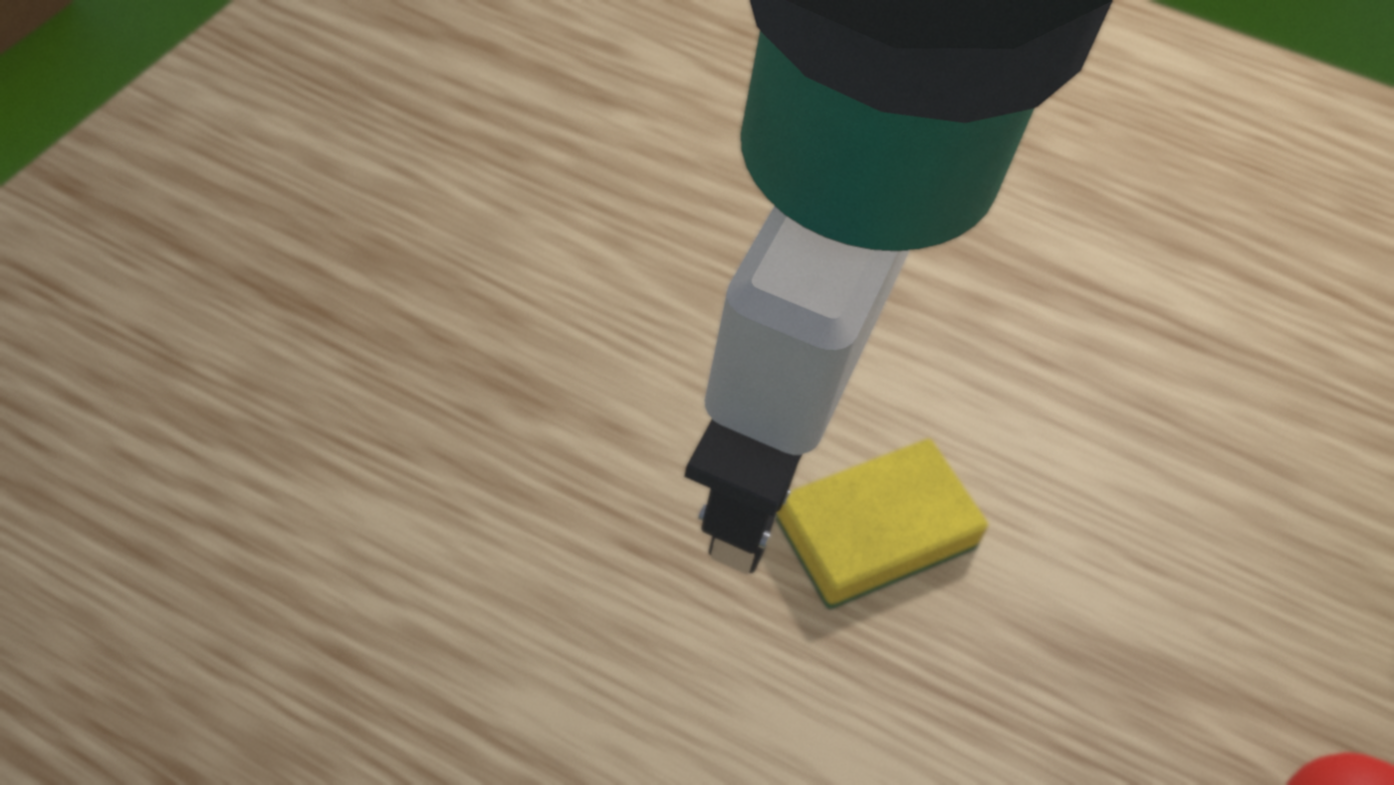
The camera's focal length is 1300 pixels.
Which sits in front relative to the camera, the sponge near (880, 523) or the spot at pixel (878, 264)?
The spot at pixel (878, 264).
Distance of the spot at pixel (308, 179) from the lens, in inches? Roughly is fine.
32in.
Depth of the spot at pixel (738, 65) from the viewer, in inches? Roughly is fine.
35in.
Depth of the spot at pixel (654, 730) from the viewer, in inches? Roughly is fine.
24in.
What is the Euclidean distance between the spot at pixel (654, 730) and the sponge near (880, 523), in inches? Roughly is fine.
6in.
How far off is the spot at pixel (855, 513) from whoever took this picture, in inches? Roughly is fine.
26in.
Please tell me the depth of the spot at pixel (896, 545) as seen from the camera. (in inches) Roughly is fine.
25in.
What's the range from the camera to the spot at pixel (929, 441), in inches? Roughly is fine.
27in.
